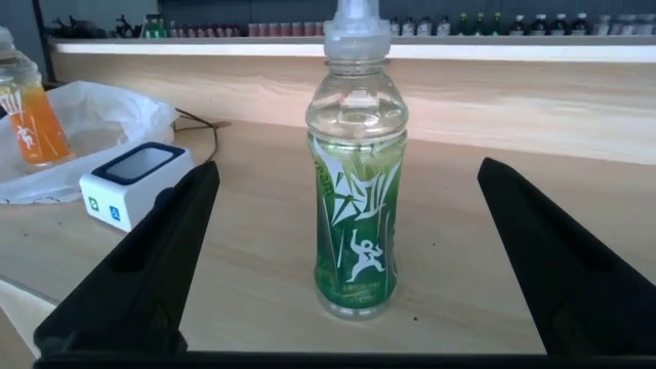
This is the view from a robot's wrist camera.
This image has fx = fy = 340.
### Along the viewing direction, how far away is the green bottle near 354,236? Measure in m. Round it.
Its depth is about 0.24 m.

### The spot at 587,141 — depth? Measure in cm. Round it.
50 cm.

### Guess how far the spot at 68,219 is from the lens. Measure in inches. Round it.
Its depth is about 17 in.

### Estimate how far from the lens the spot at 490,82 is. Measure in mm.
516 mm, roughly.

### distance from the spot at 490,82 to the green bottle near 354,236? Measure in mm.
That's roughly 412 mm.

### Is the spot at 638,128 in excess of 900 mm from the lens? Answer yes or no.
no

